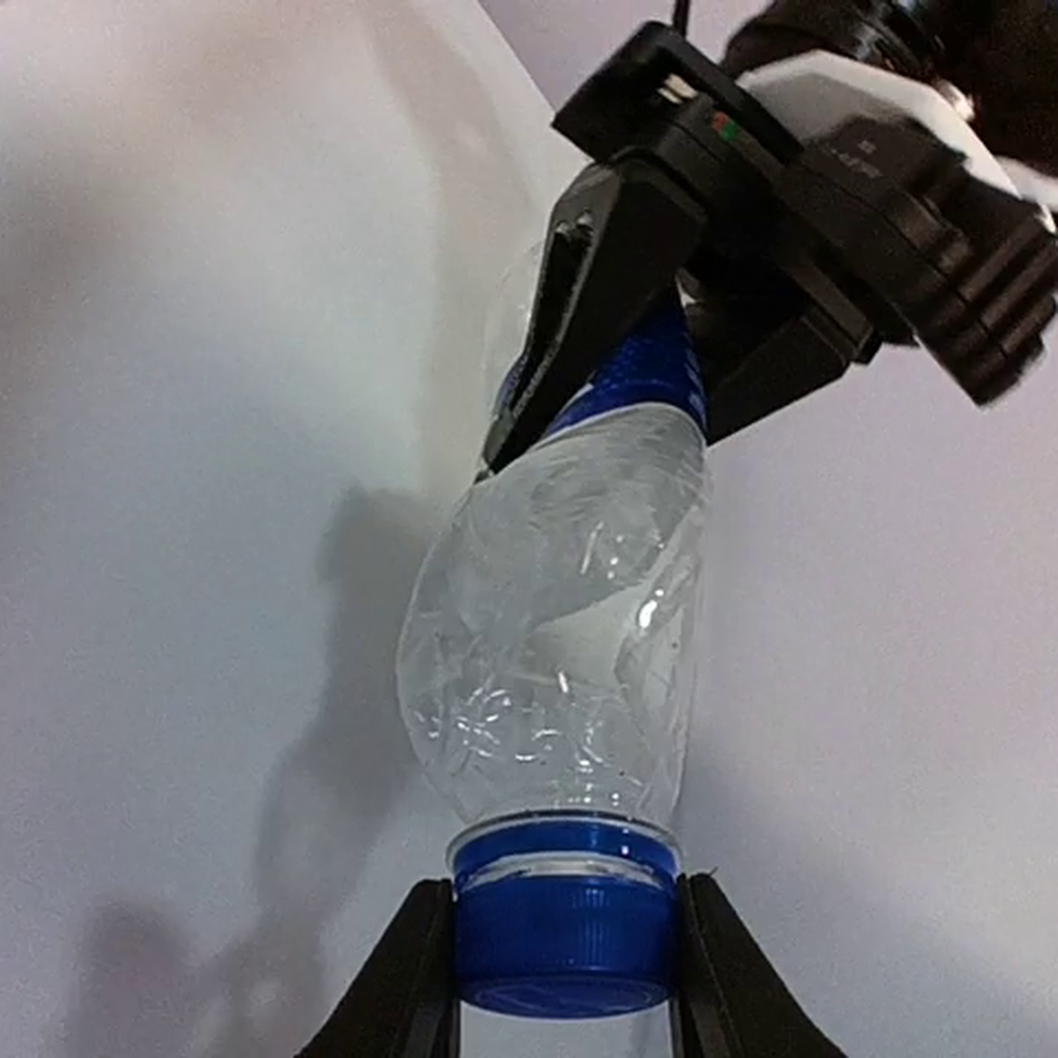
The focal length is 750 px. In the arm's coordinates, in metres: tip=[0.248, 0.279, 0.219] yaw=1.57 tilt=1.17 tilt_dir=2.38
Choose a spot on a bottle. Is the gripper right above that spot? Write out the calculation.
Bottle: at (545, 673)
Going straight down, the gripper lands at: (20, 789)
Error right in the image ≈ 0.001 m
Error up in the image ≈ 0.034 m
Image right, in the arm's axes = (cos(yaw), sin(yaw)) = (cos(1.57), sin(1.57)) = (0.001, 1.000)
Image up, in the arm's axes = (-sin(yaw), cos(yaw)) = (-1.000, 0.001)
Move = error right * image right + error up * image up = 0.001 * (0.001, 1.000) + 0.034 * (-1.000, 0.001) = (-0.034, 0.001) m
Goal = tip + move = (0.248, 0.279) + (-0.034, 0.001) = (0.214, 0.280) m
Distance to move = sqrt((-0.034)^2 + 0.001^2) = 0.034 m
Lined up (within 0.02 m)? 0.034 >= 0.02, so no
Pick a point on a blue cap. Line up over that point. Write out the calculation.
Blue cap: at (565, 898)
Going straight down, the gripper lands at: (20, 789)
Error right in the image ≈ -0.011 m (measured in the arm's xy plane; from this camera angle, the point appears right of the landing spot)
Error up in the image ≈ 0.005 m (measured in the arm's xy plane; from this camera angle, the point appears below the landing spot)
Image right, in the arm's axes = (cos(yaw), sin(yaw)) = (cos(1.57), sin(1.57)) = (0.001, 1.000)
Image up, in the arm's axes = (-sin(yaw), cos(yaw)) = (-1.000, 0.001)
Move = error right * image right + error up * image up = -0.011 * (0.001, 1.000) + 0.005 * (-1.000, 0.001) = (-0.005, -0.011) m
Goal = tip + move = (0.248, 0.279) + (-0.005, -0.011) = (0.243, 0.268) m
Distance to move = sqrt((-0.005)^2 + (-0.011)^2) = 0.012 m
Already lined up (within 0.02 m)? 0.012 < 0.02, so yes
